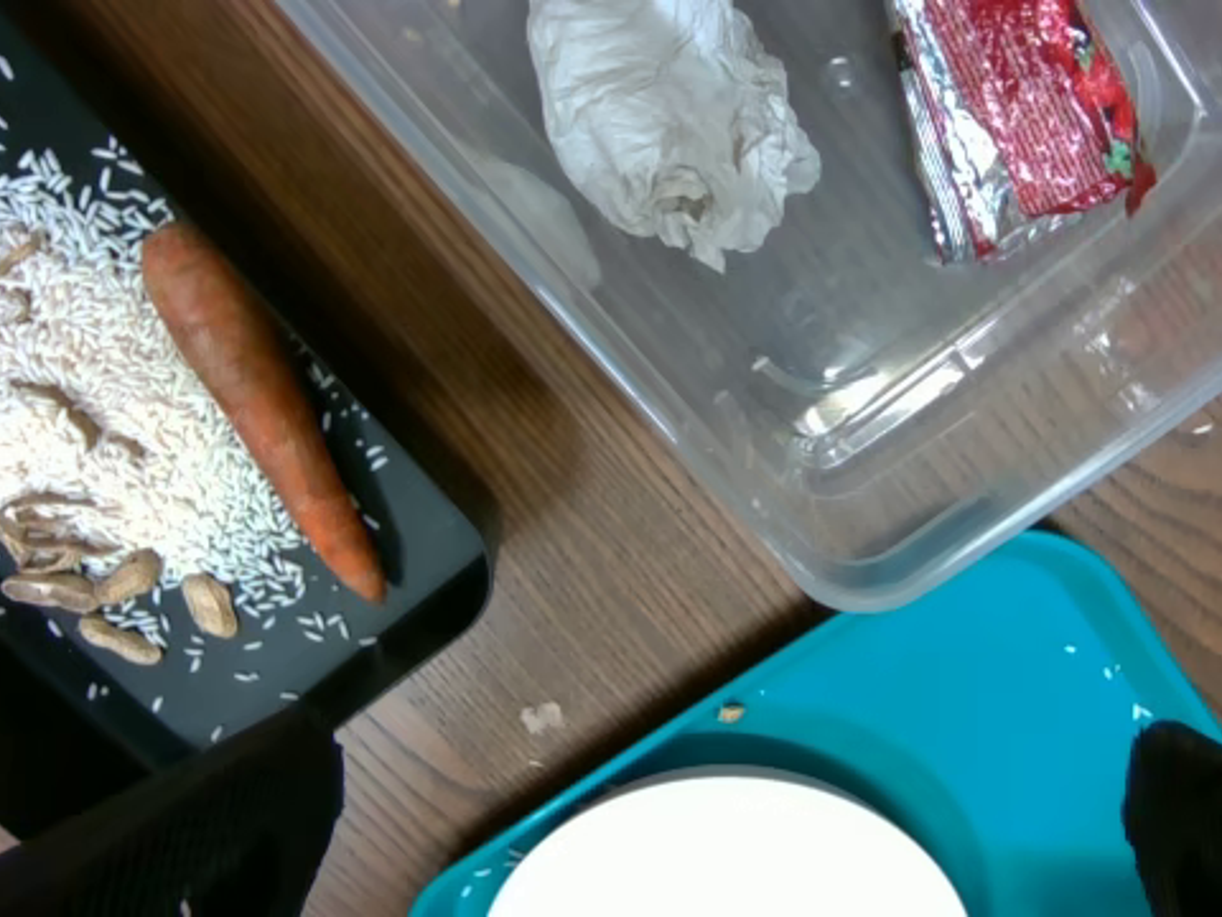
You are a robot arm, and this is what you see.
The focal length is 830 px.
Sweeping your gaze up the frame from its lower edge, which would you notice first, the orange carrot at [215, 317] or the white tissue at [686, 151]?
the orange carrot
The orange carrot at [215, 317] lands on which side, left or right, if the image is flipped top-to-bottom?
left
